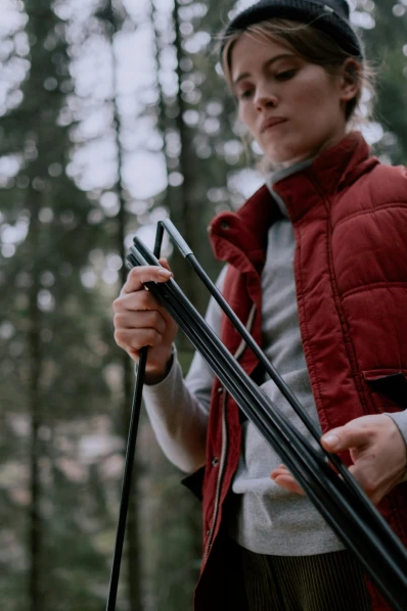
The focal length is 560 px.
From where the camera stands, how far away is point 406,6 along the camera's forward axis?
4802 mm

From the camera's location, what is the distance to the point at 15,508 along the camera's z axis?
9.30 metres

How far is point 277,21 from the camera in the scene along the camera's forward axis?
5.18 ft

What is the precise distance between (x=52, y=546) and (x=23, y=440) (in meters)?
2.13

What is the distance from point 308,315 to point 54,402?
764 centimetres

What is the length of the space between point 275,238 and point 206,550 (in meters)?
0.88

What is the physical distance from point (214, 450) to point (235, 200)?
642cm

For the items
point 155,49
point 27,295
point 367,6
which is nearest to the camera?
point 367,6

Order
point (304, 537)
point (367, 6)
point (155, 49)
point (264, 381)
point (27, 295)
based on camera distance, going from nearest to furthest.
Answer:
point (304, 537) → point (264, 381) → point (367, 6) → point (155, 49) → point (27, 295)

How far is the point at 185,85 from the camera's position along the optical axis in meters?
6.53

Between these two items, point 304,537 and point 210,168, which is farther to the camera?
point 210,168

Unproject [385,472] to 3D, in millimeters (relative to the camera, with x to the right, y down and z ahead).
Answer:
(325, 300, 1001)

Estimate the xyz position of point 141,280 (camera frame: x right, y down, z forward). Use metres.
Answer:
(-0.15, -0.06, 1.41)

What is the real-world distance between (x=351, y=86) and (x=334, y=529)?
124cm

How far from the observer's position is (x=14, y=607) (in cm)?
1010

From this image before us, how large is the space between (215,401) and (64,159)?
789 centimetres

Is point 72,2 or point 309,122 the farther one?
point 72,2

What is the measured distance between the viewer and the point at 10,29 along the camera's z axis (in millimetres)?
5646

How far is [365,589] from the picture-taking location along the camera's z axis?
3.75 ft

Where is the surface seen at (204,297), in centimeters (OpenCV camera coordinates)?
(1, -9, 678)

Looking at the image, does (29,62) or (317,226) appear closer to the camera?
(317,226)

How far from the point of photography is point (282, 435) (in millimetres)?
1030

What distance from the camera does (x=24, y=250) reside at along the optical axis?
28.7ft
